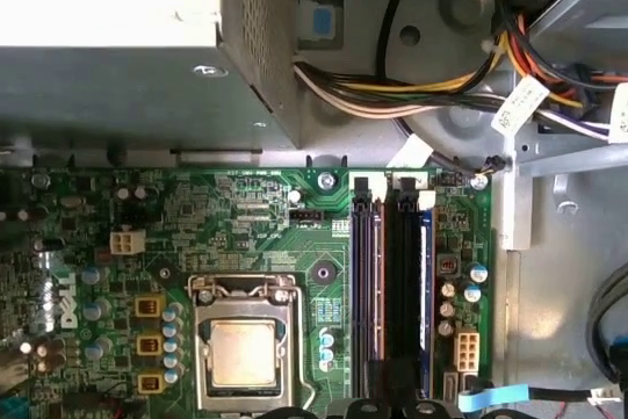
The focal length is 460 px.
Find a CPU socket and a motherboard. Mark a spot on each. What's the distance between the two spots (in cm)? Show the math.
CPU socket: at (248, 312), depth ≈ 21.5 cm
Motherboard: at (177, 303), depth ≈ 21.7 cm
Offset across the image ≈ 3.5 cm
Depth offset = 21.7 - 21.5 = 0.2 cm
Straight-line distance = √(offset across the image² + depth offset²) = √(3.5² + 0.2²) = 3.5 cm
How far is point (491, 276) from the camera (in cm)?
23.1
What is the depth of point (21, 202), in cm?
21.0
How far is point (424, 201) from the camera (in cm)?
19.8
